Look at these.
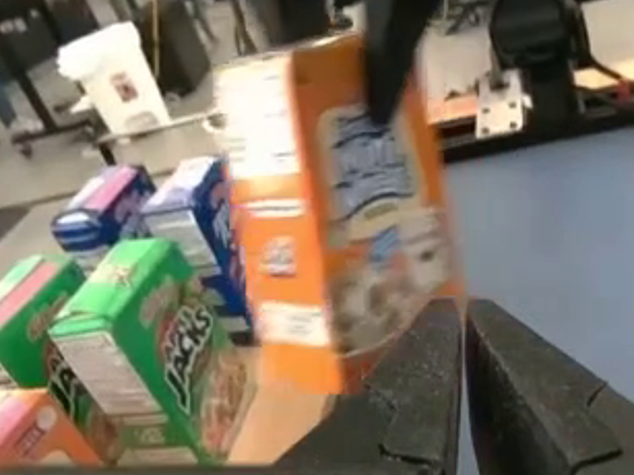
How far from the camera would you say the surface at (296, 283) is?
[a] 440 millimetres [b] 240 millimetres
b
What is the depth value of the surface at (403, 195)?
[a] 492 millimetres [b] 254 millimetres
b
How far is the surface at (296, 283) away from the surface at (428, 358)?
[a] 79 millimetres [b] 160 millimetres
b
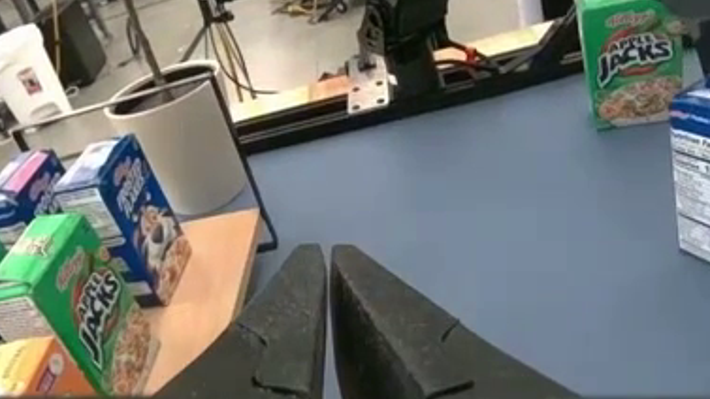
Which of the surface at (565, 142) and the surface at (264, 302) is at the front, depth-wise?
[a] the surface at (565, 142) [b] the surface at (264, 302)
b
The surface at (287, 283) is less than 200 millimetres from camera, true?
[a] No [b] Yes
b
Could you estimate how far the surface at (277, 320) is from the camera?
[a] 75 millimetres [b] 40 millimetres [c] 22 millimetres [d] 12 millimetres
a
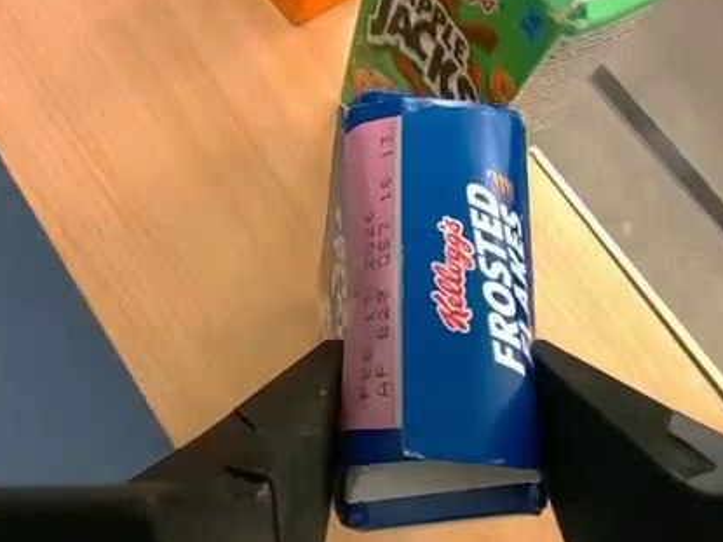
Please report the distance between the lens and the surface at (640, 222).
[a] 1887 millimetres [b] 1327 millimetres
b
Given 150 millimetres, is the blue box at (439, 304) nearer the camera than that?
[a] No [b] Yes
b
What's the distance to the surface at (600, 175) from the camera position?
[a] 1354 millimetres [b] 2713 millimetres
a
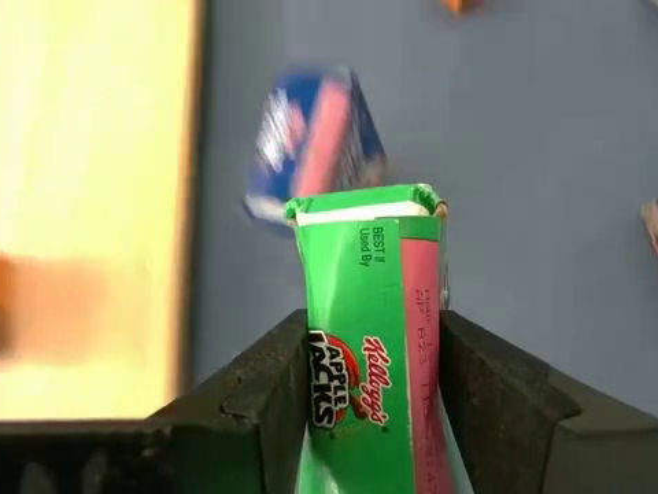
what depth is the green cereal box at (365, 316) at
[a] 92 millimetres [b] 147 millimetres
a
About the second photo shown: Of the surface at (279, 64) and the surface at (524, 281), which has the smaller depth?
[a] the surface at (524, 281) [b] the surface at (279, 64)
a
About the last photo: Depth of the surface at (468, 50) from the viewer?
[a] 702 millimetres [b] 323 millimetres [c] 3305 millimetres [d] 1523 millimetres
b
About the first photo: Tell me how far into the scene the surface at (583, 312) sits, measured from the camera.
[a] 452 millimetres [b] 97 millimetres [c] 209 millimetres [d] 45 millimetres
a
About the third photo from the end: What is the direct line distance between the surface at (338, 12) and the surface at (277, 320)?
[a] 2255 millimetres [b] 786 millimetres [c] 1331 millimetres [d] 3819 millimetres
d
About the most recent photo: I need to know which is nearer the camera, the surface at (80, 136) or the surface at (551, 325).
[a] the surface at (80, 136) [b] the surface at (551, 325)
b
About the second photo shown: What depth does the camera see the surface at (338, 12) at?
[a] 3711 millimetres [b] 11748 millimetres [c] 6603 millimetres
a
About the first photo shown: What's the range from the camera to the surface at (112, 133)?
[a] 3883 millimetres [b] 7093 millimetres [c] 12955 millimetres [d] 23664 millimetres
a
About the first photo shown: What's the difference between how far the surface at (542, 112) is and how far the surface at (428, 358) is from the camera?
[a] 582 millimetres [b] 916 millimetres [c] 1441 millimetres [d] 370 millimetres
a
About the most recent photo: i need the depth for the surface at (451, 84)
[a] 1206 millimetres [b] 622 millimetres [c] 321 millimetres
c
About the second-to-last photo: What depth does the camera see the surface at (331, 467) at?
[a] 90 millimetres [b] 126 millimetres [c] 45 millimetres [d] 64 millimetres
a
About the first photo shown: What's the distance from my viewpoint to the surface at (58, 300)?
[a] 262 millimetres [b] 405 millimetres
b
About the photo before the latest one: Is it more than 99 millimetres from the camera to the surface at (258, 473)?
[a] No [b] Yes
a
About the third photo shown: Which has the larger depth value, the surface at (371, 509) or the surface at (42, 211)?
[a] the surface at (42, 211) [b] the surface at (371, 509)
a
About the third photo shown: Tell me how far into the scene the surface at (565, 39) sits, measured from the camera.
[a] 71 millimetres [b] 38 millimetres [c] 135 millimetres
c
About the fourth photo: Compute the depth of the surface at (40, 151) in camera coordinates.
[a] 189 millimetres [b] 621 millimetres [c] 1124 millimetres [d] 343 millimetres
d
